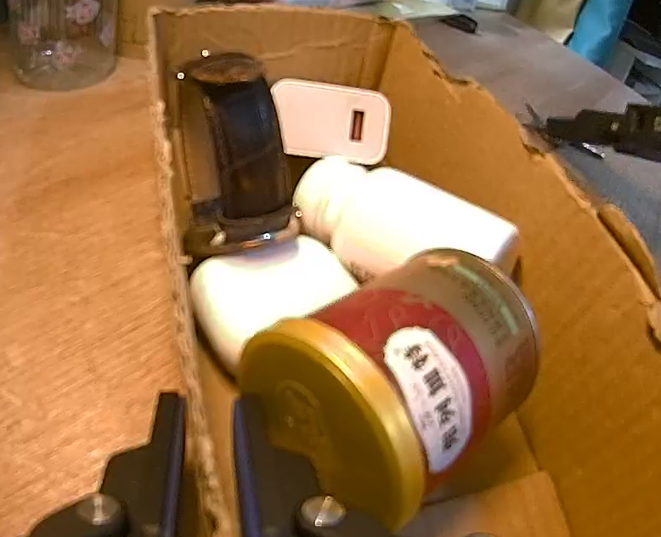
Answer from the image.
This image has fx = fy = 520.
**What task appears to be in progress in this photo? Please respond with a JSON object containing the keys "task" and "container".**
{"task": "picking up items from a container or placing items into it", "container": "open cardboard box"}

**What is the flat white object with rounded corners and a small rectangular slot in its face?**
It appears to be a USB power adapter.

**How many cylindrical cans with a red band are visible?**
There is one such can visible.

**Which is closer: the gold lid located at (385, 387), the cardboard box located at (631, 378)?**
The gold lid

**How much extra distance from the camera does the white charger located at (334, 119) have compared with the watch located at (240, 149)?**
2.2 inches

